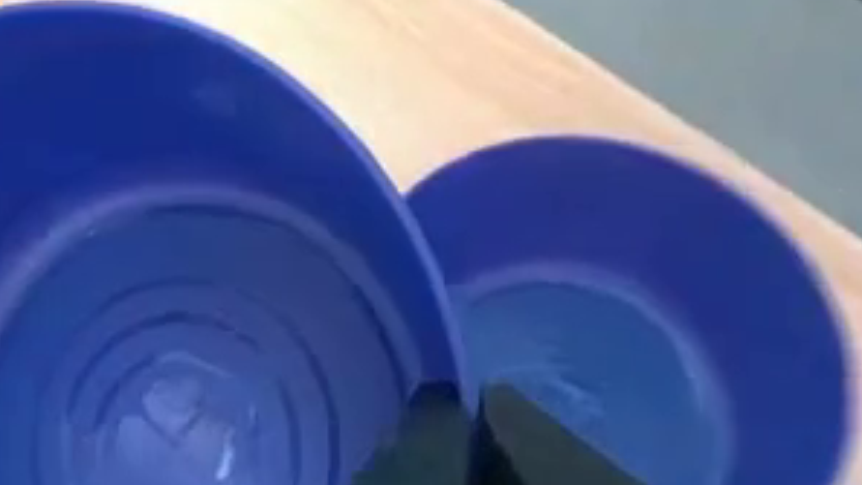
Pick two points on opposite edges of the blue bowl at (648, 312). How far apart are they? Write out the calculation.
Physical size ≈ 11.0 cm
Edge pixels: (436, 175), (848, 442)
Apparent size = sqrt((848 - 436)^2 + (442 - 175)^2) = 491 px
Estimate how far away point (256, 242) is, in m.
0.15
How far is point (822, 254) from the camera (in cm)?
28.7
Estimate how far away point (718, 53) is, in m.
1.75
